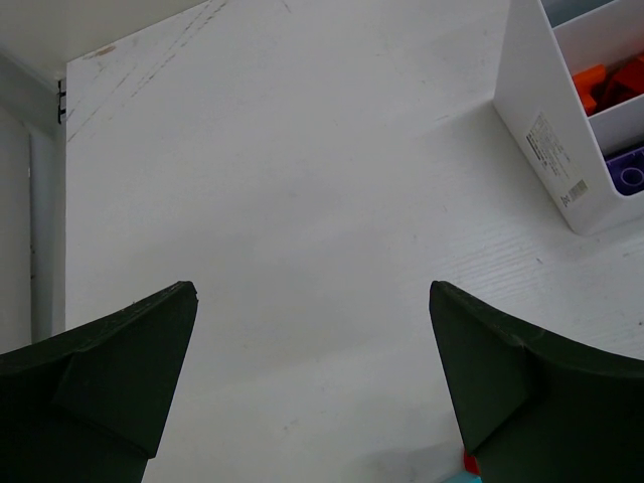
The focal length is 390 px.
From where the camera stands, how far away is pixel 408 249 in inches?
12.51

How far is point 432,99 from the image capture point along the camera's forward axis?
356 mm

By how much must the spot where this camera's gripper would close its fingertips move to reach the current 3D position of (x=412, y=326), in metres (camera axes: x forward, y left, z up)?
(0.149, -0.072, -0.044)

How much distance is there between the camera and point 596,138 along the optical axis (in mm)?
247

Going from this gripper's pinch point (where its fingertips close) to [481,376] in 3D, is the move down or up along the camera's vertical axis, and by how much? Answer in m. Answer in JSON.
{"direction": "down", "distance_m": 0.017}

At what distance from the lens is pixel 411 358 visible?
0.955ft

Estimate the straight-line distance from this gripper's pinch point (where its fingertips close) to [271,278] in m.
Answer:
0.19

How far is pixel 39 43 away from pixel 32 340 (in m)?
0.35

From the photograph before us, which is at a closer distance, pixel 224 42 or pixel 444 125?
pixel 444 125

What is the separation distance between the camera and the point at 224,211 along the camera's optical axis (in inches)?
14.60

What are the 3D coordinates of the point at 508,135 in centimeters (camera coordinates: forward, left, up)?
(32.8, -15.4, 9.4)

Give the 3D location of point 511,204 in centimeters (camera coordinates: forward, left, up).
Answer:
(30.9, -14.7, 3.3)

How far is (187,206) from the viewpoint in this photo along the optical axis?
15.08 inches

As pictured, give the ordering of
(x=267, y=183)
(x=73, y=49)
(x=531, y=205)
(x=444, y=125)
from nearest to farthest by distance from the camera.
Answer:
(x=531, y=205), (x=444, y=125), (x=267, y=183), (x=73, y=49)

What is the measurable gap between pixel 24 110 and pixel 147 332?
631 mm

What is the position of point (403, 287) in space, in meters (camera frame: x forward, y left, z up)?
(0.309, -0.061, -0.031)

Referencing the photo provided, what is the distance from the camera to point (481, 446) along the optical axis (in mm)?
102

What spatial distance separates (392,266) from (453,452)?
5.44 inches

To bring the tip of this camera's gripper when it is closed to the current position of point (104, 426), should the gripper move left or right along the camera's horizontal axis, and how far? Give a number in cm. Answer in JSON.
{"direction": "left", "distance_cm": 4.5}

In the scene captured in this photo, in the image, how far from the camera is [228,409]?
0.31m

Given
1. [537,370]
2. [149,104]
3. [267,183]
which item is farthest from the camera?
[149,104]

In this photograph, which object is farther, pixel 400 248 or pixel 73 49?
pixel 73 49

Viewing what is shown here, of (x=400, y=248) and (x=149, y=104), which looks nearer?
(x=400, y=248)

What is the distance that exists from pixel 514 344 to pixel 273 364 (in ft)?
0.83

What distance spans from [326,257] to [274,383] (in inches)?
4.32

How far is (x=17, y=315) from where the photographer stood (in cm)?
44.1

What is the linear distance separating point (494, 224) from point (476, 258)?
31 mm
